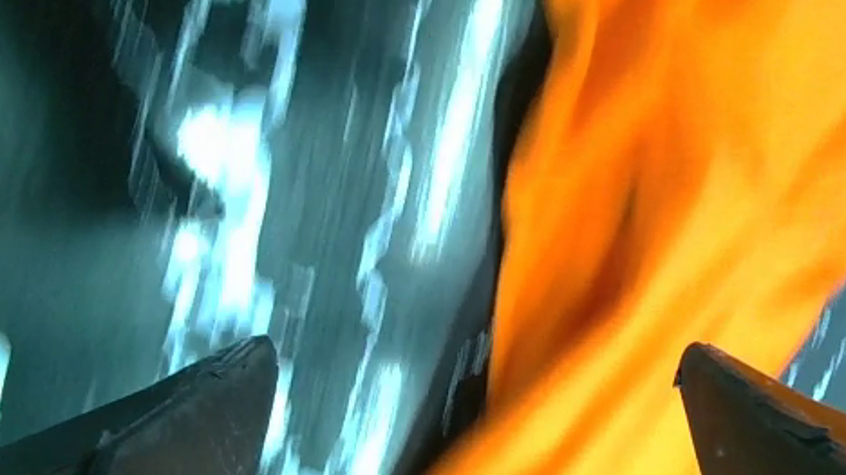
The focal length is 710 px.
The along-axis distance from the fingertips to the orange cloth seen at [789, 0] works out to 0.10 m.
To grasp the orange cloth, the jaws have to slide right.
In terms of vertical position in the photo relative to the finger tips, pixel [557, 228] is further up.
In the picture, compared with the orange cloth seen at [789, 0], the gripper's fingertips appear lower.
